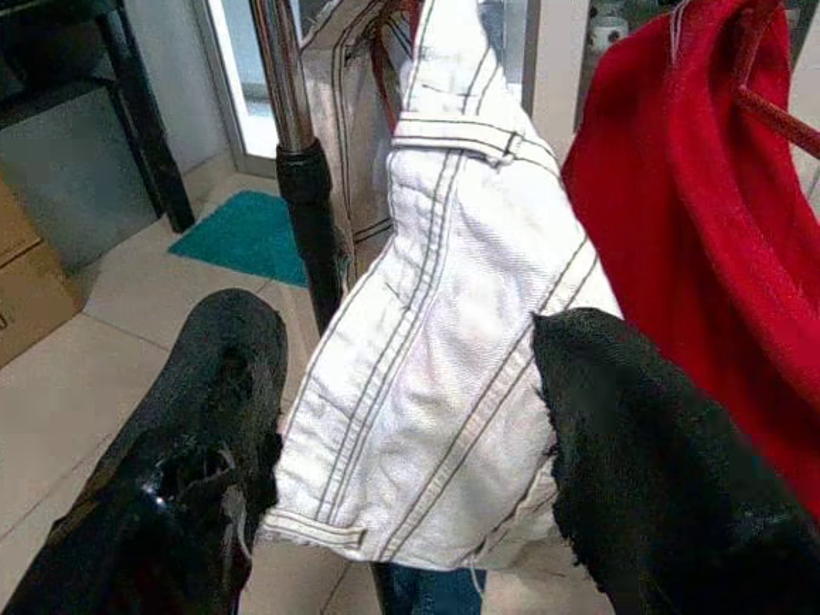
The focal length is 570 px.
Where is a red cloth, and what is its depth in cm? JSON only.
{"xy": [693, 207], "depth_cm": 21.1}
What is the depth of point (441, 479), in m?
0.211
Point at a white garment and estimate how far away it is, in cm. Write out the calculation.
Location: (415, 462)
Opposite edges: (425, 567), (477, 4)
Size in pixels = sqrt((477 - 425)**2 + (567 - 4)**2) = 565 px
Real size ~ 22.2 cm
Distance = focal length * real size / size in pixels = 570 * 22.2 / 565 = 22.4 cm
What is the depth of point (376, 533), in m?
0.240
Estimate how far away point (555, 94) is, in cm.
81.7
